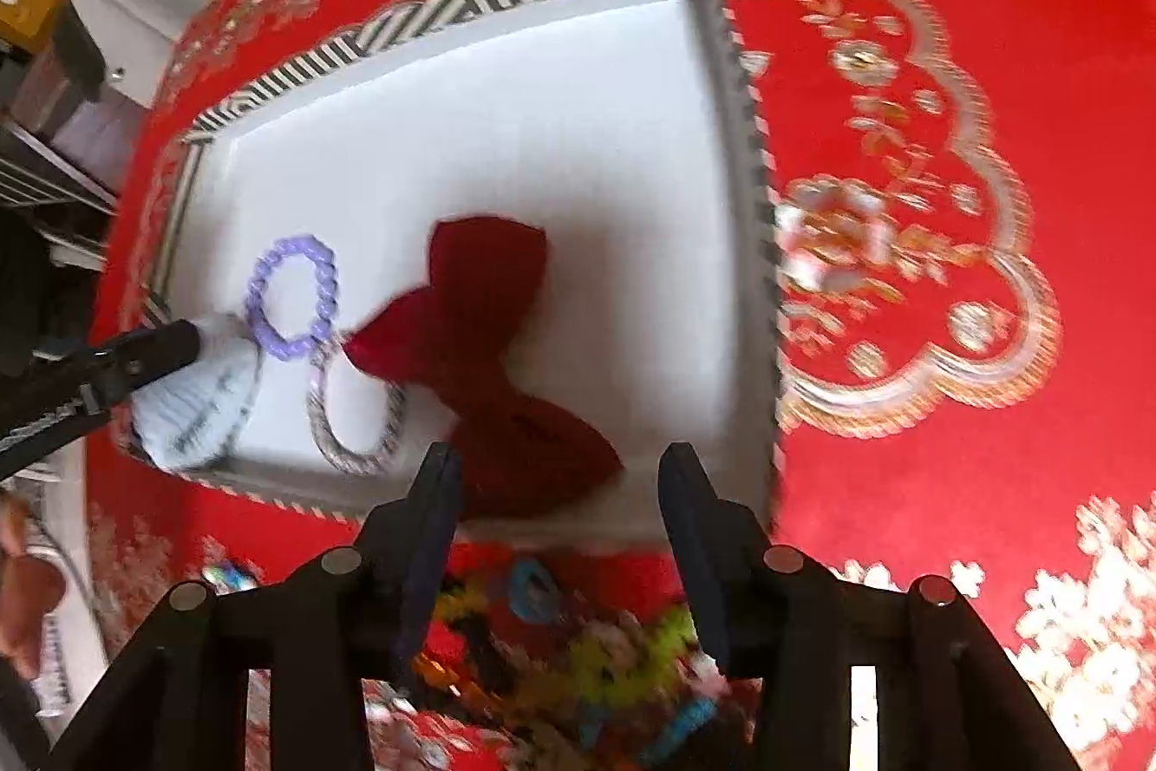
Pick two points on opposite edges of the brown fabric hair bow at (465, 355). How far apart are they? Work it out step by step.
Real size ≈ 10.1 cm
Opposite edges: (429, 245), (519, 517)
Apparent size = √((519 - 429)² + (517 - 245)²) = 287 px
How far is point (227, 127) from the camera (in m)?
0.295
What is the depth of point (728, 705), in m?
0.137
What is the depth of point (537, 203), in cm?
20.7
